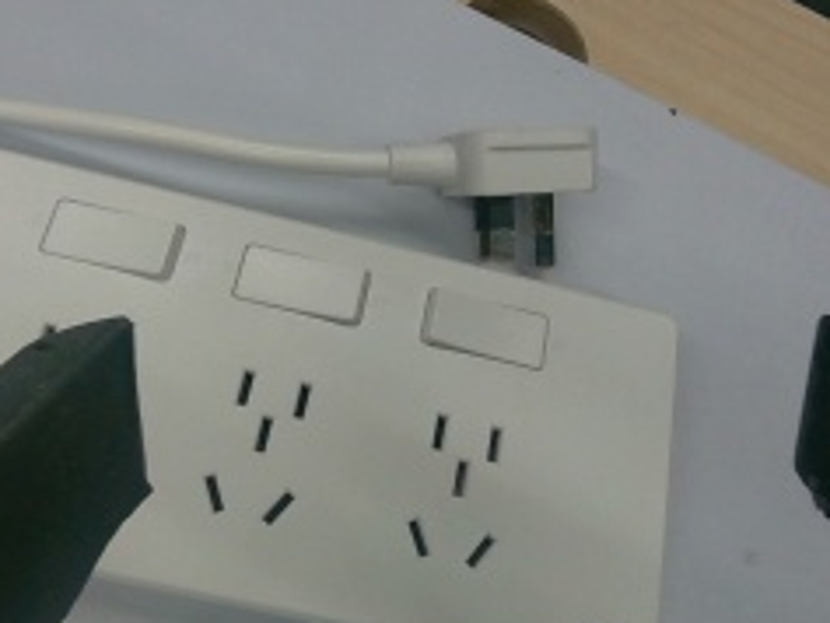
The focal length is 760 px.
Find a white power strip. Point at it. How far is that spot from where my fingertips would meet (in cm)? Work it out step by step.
Where the fingertips would meet: pixel (458, 347), depth ≈ 11.2 cm
White power strip: pixel (407, 404), depth ≈ 17.0 cm
Ahead = object depth − fingertip depth = 17.0 − 11.2 = 5.8 cm
Right of the fingertips ≈ -0.7 cm
Down from the fingertips ≈ 1.6 cm
Total distance = √(ahead² + right² + down²) = √(5.8² + (-0.7)² + 1.6²) = 6.1 cm
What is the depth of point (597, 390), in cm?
17.9
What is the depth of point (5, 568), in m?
0.07
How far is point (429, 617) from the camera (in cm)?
15.6
